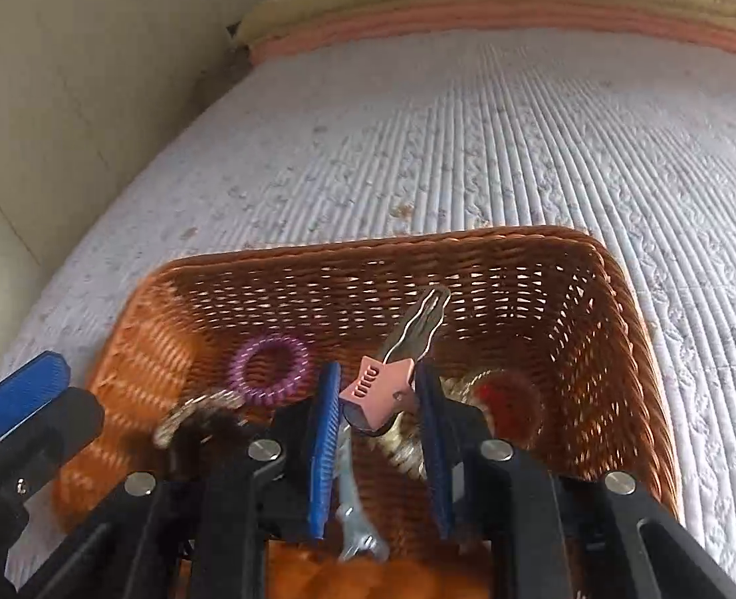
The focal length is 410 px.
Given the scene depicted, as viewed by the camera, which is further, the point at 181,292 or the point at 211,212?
the point at 211,212

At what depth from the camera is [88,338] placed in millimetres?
326

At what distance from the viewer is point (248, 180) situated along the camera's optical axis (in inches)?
17.59

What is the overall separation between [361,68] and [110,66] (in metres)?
1.021

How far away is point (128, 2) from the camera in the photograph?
101.6 cm

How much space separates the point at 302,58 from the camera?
834mm

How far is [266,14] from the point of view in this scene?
2.737ft

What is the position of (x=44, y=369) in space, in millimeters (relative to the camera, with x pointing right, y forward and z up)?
(-138, 133, -32)

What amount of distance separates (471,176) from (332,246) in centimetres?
19.5

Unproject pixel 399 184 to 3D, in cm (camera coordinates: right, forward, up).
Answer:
(3.0, 37.6, 10.8)

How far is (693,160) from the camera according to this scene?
31.4 centimetres

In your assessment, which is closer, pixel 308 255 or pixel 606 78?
pixel 308 255

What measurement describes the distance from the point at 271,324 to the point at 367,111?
0.376 metres

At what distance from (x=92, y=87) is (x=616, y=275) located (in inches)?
58.18

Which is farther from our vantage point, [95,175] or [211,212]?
[95,175]

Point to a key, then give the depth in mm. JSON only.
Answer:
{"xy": [405, 354], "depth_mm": 133}

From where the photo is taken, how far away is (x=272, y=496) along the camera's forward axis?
2.95 inches

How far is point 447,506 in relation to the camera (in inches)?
2.91
